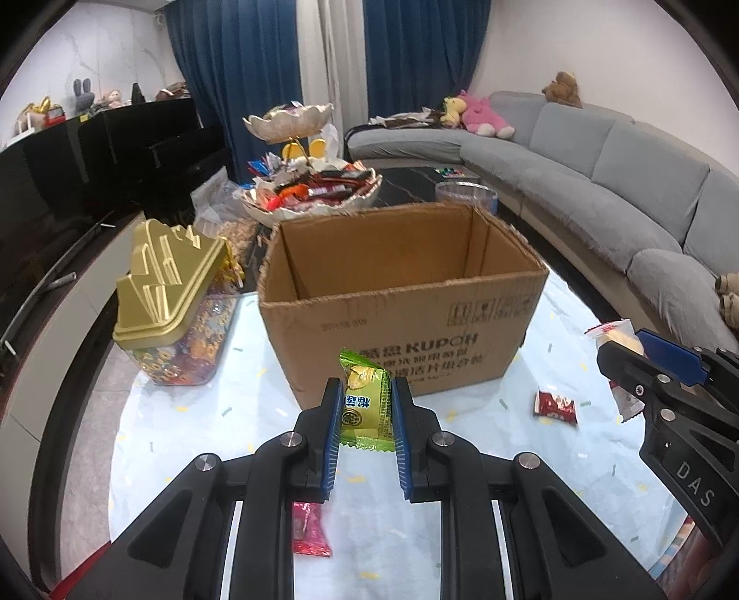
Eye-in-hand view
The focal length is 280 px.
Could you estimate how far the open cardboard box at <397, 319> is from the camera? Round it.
roughly 20 cm
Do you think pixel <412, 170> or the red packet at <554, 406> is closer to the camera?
the red packet at <554, 406>
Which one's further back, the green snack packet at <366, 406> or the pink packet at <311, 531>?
the pink packet
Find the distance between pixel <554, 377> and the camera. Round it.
roughly 29 cm
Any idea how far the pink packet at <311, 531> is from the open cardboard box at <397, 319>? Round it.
roughly 19 cm
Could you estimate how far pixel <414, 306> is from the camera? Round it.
roughly 20 cm
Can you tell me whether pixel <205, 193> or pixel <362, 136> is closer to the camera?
pixel <205, 193>
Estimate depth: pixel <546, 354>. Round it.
roughly 31 cm
